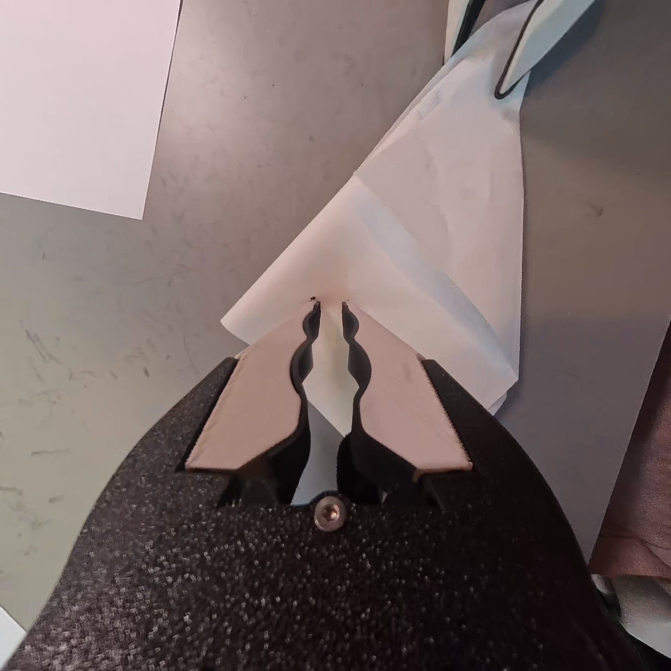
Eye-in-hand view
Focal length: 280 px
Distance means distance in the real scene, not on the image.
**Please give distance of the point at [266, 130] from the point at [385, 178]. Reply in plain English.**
approx 7.3 cm

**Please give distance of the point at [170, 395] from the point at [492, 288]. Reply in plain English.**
approx 19.1 cm

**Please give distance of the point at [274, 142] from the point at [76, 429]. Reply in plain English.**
approx 20.6 cm

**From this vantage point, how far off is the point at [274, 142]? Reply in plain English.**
The depth is 15.8 cm.

